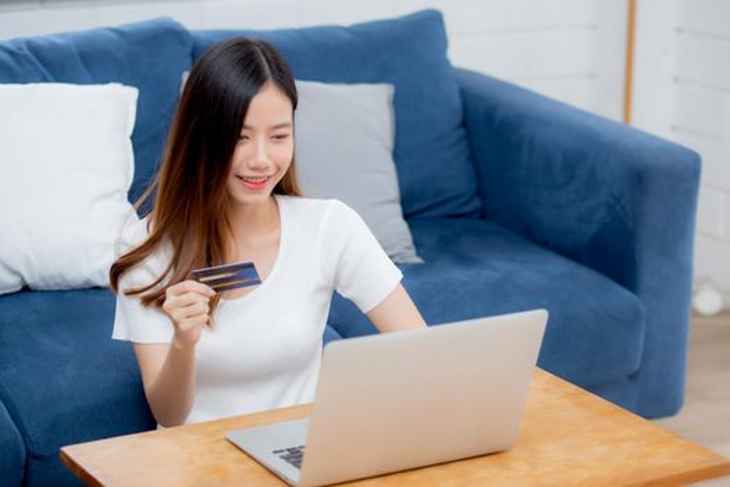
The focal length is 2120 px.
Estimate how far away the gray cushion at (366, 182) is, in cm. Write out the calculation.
Endpoints: (365, 83), (395, 262)
True size ≈ 38.8 cm
Size in the image = sqrt((395 - 365)^2 + (262 - 83)^2) = 181 px
Distance from the camera = focal length * true size / size in the image = 2120 * 38.8 / 181 = 454.5 cm
